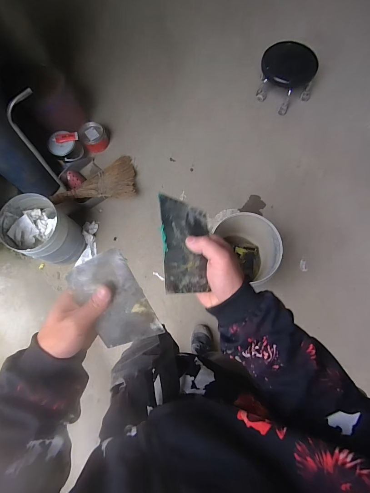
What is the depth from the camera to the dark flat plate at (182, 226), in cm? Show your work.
Edge pixels: (181, 200), (187, 293)
Actual size across the line of sight ≈ 11.8 cm
Size in pixels = √((187 - 181)² + (293 - 200)²) = 93 px
Focal length ≈ 260 px
Distance from the camera = focal length × actual size / size in pixels = 260 × 11.8 / 93 = 33.0 cm
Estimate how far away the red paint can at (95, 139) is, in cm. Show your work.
Edge pixels: (93, 121), (93, 154)
Actual size across the line of sight ≈ 19.5 cm
Size in pixels = 154 - 121 = 33 px
Distance from the camera = focal length × actual size / size in pixels = 260 × 19.5 / 33 = 153.6 cm
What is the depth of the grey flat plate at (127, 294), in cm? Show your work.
Edge pixels: (89, 258), (135, 341)
Actual size across the line of sight ≈ 11.6 cm
Size in pixels = √((135 - 89)² + (341 - 258)²) = 95 px
Distance from the camera = focal length × actual size / size in pixels = 260 × 11.6 / 95 = 31.7 cm
